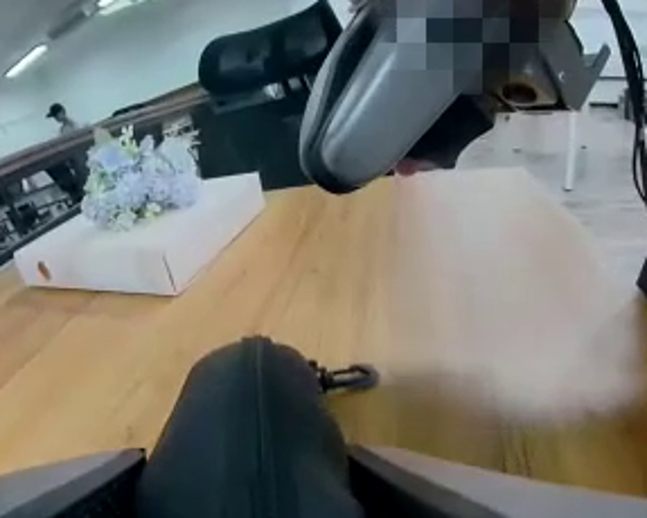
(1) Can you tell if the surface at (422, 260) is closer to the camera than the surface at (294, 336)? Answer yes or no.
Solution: no
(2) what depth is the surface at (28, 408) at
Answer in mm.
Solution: around 193 millimetres
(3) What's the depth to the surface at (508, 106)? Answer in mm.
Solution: around 176 millimetres
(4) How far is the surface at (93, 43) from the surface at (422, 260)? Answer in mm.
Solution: around 6090 millimetres
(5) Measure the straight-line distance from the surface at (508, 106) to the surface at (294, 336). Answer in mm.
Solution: around 199 millimetres
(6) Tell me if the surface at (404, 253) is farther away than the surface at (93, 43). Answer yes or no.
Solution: no
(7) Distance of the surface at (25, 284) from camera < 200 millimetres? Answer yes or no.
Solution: no
